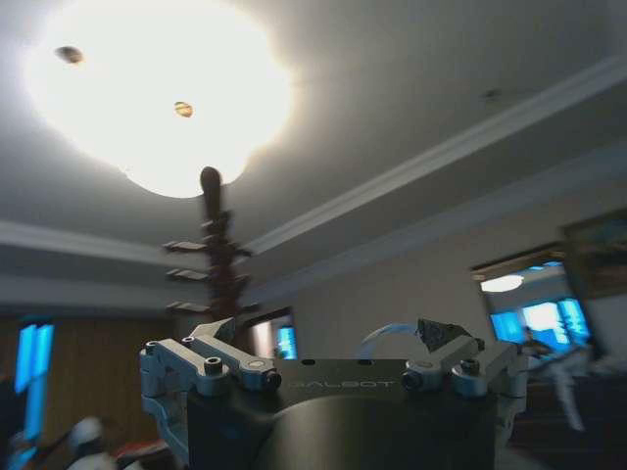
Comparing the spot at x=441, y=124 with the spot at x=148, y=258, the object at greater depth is the spot at x=148, y=258.
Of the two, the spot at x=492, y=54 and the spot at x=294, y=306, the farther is the spot at x=294, y=306.
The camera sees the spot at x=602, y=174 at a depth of 303 centimeters.
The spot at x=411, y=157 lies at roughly 296 centimeters from the camera.
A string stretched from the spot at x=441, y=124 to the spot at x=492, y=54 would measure 59 centimeters.
